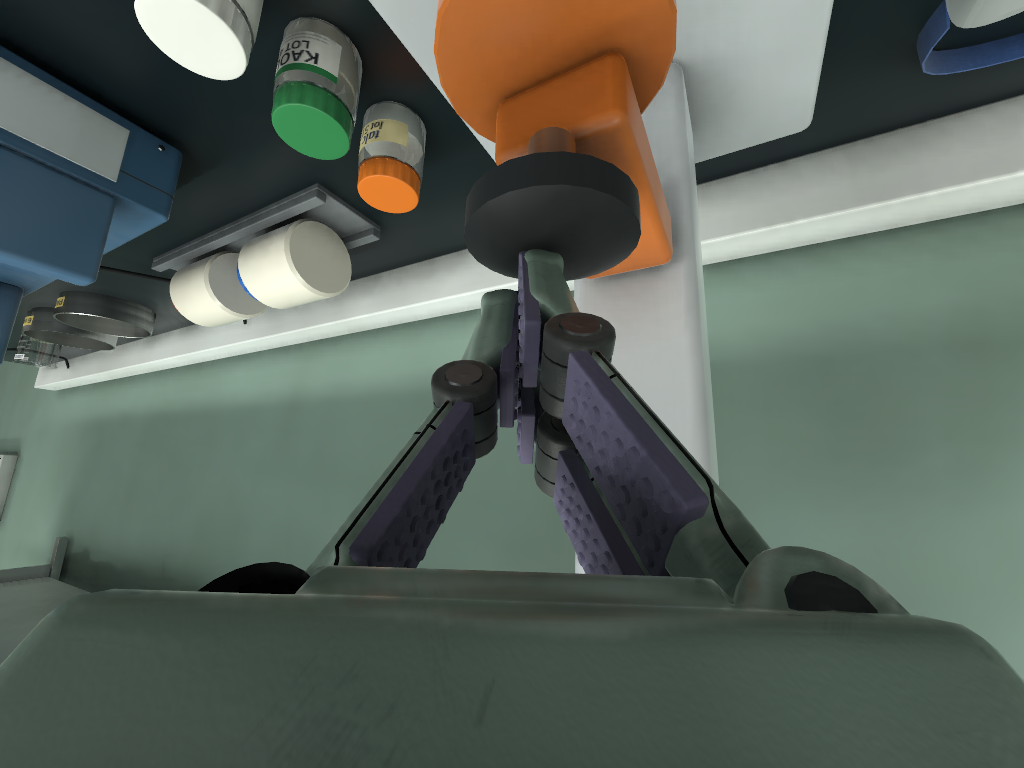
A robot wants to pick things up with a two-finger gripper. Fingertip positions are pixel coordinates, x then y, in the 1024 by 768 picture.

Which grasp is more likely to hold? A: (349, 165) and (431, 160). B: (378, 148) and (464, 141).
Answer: A

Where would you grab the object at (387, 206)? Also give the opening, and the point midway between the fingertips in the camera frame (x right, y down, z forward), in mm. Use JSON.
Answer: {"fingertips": [[347, 154], [431, 175]], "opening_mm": 76, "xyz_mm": [-113, -203, 392]}

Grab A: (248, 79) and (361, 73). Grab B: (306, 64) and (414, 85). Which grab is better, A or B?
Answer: A

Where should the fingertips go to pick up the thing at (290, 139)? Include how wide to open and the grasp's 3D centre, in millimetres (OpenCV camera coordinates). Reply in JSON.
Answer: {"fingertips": [[259, 74], [369, 121]], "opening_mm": 78, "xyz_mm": [-150, -219, 325]}

